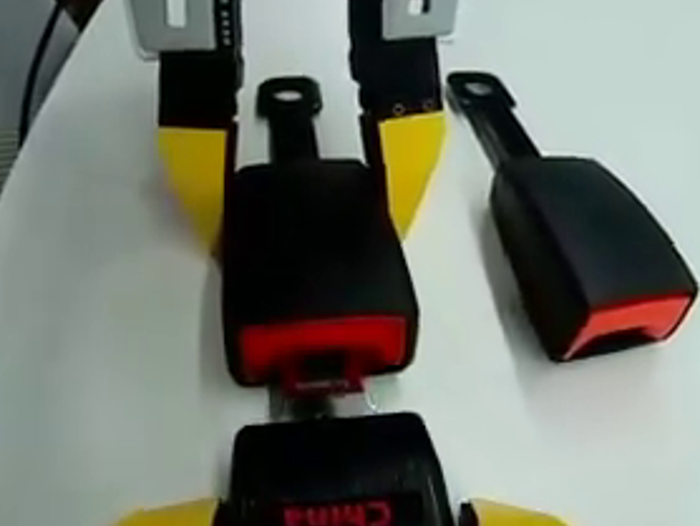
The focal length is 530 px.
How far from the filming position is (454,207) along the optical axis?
20.2 cm

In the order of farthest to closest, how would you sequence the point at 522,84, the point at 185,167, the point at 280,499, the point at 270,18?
the point at 270,18 > the point at 522,84 > the point at 185,167 > the point at 280,499

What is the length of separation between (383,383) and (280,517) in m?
0.057

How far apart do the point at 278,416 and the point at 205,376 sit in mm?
27

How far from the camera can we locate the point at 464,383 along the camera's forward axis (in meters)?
0.155

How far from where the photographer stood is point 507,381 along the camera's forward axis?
0.513ft

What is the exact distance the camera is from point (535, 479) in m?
0.136

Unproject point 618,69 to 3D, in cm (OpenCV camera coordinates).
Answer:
(17.0, -12.3, 29.1)

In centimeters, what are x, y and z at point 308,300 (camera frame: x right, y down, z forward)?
(-1.0, 0.9, 13.1)

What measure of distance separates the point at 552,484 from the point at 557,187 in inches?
3.75

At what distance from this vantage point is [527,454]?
14.1 cm

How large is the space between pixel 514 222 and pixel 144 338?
0.126m

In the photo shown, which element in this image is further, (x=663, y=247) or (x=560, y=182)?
(x=560, y=182)

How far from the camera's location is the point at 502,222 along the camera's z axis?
0.182 meters

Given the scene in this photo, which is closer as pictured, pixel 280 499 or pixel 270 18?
pixel 280 499

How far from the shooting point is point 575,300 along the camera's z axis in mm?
141

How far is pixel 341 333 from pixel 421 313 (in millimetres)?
46

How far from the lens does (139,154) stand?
0.698 ft

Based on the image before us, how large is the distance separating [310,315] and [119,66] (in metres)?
0.215

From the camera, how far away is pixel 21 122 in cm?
23.5

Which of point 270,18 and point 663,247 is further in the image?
point 270,18

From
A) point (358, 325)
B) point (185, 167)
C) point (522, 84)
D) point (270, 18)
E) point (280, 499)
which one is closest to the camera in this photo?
point (280, 499)

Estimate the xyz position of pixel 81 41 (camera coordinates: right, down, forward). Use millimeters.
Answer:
(-166, -141, 283)
